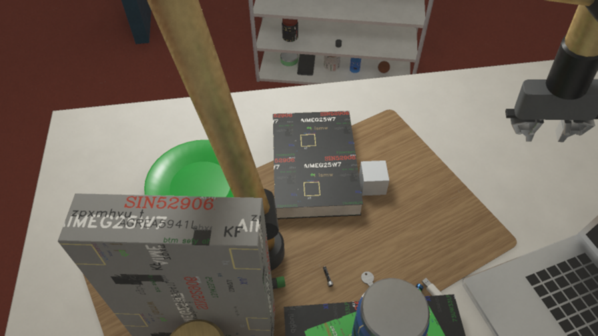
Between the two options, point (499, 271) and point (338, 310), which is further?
point (499, 271)

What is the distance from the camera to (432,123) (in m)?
0.97

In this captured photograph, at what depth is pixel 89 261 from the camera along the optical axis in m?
0.51

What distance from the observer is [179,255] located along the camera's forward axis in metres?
0.50

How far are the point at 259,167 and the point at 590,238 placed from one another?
552mm

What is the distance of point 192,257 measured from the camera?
50.0cm

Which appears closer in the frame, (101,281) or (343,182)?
(101,281)

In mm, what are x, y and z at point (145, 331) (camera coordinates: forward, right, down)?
(676, -205, 218)

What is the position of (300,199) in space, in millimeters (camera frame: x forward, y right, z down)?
(824, 2, 52)

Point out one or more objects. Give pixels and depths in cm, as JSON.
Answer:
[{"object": "block", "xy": [374, 178], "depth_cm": 84.0}, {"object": "plug", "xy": [431, 287], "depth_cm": 75.5}, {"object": "book", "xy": [315, 165], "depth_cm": 86.7}, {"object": "box", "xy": [175, 260], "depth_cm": 50.6}]

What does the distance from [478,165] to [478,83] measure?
0.711 feet

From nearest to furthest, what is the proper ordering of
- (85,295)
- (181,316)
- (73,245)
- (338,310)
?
(73,245) → (181,316) → (338,310) → (85,295)

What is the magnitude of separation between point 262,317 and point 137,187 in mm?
386

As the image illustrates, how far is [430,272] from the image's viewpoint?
2.567 ft

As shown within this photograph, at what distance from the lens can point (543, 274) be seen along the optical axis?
76.7cm

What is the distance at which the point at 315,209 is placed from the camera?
0.83 metres

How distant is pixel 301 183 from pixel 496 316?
14.08 inches

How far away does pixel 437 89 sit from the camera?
3.374 ft
